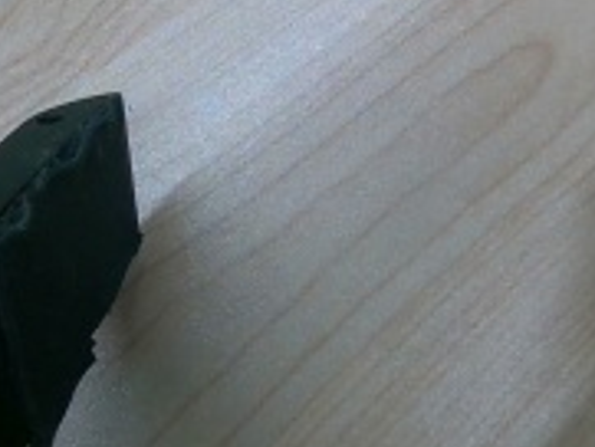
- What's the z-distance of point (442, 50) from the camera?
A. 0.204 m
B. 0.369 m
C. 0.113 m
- C
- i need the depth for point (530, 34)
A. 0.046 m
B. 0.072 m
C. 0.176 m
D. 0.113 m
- D
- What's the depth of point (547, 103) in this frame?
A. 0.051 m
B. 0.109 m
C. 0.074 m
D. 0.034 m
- B
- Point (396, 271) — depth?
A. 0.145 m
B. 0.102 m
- B
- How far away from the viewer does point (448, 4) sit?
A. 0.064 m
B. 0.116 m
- B
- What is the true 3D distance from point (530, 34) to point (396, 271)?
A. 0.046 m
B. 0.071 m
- A
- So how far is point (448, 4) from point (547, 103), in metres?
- 0.024 m
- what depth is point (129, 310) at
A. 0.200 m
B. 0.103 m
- B
